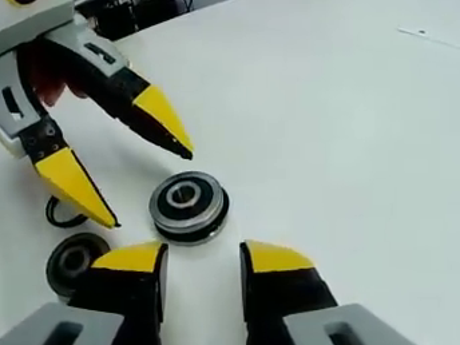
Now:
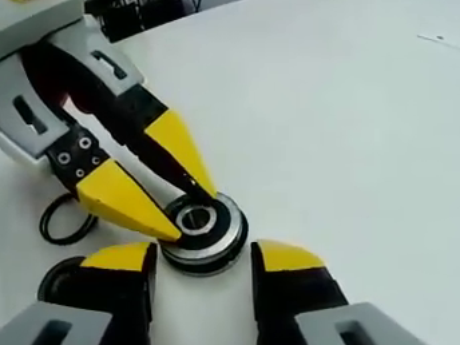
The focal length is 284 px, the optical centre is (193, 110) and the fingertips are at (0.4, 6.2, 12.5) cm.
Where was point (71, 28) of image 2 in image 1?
[64, 28]
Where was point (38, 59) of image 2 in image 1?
[37, 52]
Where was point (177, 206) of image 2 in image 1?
[168, 184]
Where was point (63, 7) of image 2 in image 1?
[55, 11]
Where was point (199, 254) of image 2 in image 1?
[184, 223]
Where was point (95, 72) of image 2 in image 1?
[89, 60]
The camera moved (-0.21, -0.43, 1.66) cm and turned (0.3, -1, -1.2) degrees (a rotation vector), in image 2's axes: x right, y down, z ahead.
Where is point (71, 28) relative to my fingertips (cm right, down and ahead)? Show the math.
Match in image 1: (64, 28)
Lens distortion: too large to triangulate
Estimated depth ≈ 15.4 cm
Right of the camera ≈ -7.3 cm
Down from the camera ≈ -4.9 cm
Offset = (right, down, depth) - fingertips = (-7.3, -4.9, 15.4) - (0.4, 6.2, 12.5) = (-7.7, -11.1, 2.9) cm
If I closed now, would that point be between the fingertips? no
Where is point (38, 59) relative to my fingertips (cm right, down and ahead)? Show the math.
Match in image 1: (37, 52)
Lens distortion: too large to triangulate
Estimated depth ≈ 15.0 cm
Right of the camera ≈ -9.3 cm
Down from the camera ≈ -3.1 cm
Offset = (right, down, depth) - fingertips = (-9.3, -3.1, 15.0) - (0.4, 6.2, 12.5) = (-9.7, -9.3, 2.5) cm
If I closed now, would that point be between the fingertips? no
